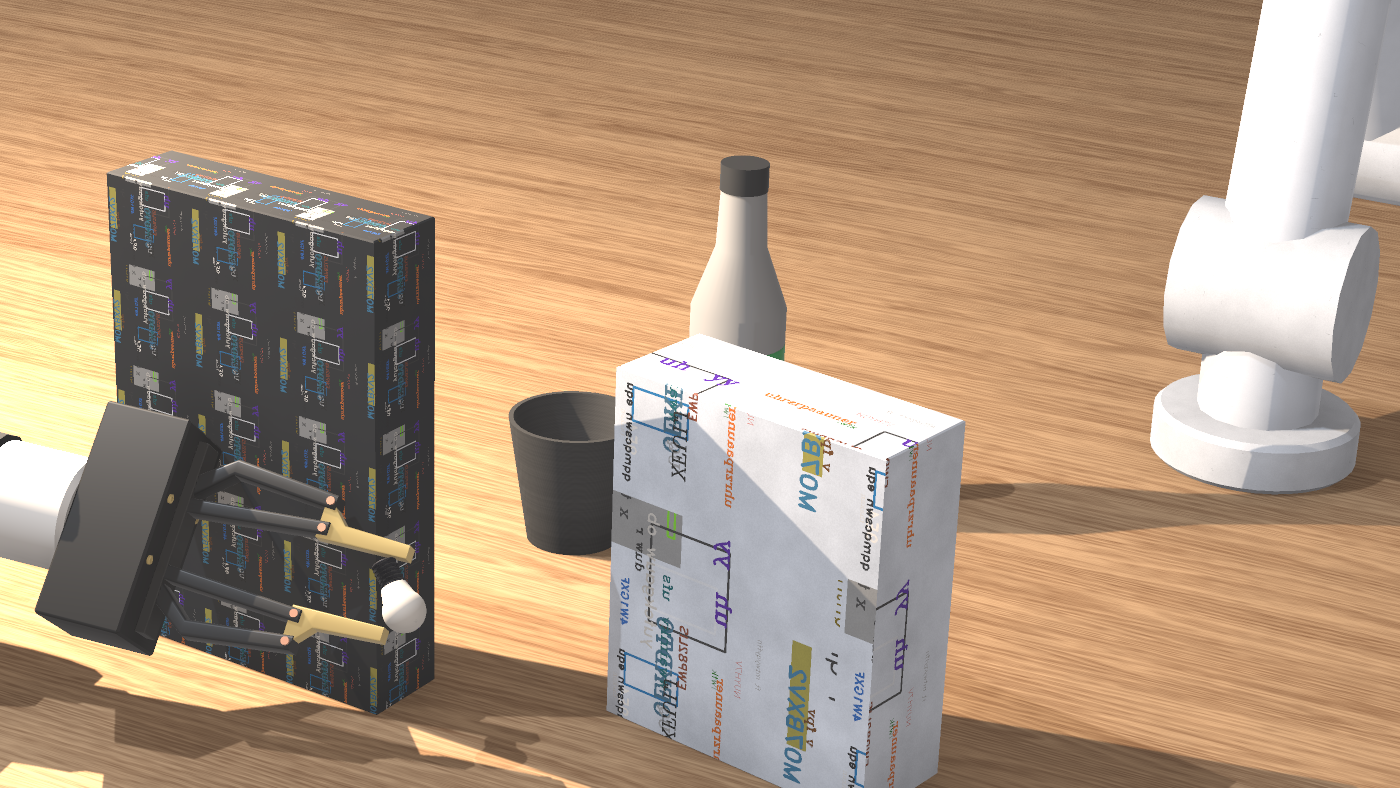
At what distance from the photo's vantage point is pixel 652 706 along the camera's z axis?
149.9 centimetres

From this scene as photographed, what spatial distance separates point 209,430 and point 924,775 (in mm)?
429

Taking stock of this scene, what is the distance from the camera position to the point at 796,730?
1435 millimetres

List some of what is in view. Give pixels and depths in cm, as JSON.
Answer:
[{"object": "box", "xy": [781, 566], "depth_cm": 141.0}]

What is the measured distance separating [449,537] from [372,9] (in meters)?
1.288

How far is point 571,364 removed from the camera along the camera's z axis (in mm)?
1996

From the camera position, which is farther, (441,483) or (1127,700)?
(441,483)

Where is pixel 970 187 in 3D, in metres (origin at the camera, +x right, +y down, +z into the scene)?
(0.235, -0.180, 2.415)

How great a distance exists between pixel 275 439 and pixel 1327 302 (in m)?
0.698

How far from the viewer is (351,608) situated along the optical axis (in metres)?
1.495

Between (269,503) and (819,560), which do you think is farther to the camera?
(269,503)

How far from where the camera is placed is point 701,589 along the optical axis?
145.1cm

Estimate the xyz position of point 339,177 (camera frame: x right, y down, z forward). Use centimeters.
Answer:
(-30.8, -18.5, 237.4)

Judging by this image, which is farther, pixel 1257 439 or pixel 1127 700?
pixel 1257 439

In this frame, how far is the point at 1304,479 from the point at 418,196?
844mm

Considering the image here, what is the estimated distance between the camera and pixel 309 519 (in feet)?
4.770

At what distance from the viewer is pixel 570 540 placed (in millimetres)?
1699

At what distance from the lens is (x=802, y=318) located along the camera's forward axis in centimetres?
210.1
